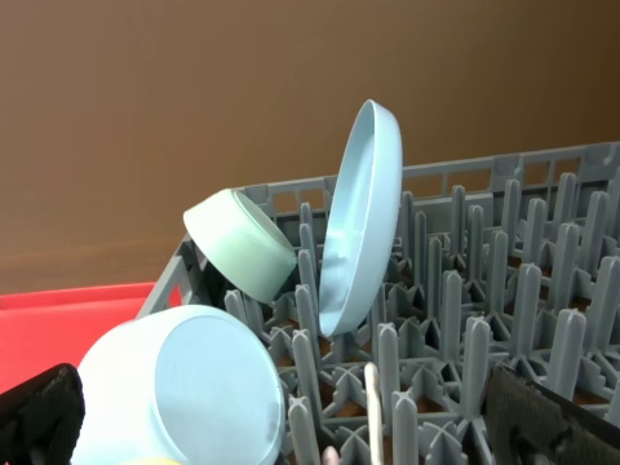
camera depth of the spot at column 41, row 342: 0.430 metres
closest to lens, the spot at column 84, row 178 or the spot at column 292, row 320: The spot at column 292, row 320
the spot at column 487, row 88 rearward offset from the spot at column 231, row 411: 0.360 metres
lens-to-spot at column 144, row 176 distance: 0.613 metres
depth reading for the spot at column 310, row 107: 0.578 metres
